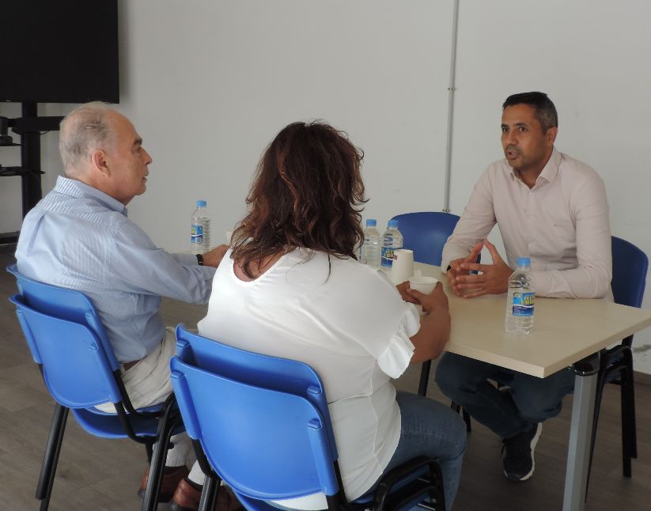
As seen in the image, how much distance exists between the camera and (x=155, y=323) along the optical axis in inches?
90.1

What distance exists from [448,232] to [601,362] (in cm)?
100

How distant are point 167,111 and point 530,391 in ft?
13.8

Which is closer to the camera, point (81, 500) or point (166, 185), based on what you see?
point (81, 500)

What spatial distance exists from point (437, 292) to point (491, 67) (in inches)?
89.2

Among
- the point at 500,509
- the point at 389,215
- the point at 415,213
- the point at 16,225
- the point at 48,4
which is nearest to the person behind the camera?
the point at 500,509

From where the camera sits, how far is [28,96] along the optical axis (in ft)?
18.7

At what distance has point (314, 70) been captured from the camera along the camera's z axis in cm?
487

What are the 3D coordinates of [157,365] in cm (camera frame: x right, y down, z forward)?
(-50, 33, 224)

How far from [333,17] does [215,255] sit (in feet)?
8.44

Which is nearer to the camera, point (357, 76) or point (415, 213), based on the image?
point (415, 213)

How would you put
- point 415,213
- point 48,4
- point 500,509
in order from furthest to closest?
1. point 48,4
2. point 415,213
3. point 500,509

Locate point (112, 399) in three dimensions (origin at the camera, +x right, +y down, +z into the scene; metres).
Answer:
(-0.57, 0.39, 2.04)

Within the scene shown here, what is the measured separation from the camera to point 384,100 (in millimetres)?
4523

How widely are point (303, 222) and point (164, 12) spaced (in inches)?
183

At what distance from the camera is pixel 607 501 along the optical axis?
2635 mm

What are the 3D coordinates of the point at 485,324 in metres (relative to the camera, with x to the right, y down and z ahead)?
(0.44, 0.19, 2.10)

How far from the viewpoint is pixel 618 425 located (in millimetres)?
3275

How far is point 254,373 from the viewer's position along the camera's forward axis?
155 cm

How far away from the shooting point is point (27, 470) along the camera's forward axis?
2.82 metres

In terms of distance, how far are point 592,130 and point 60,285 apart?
2697 mm

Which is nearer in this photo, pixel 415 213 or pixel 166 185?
pixel 415 213

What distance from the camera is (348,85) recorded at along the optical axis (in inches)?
185
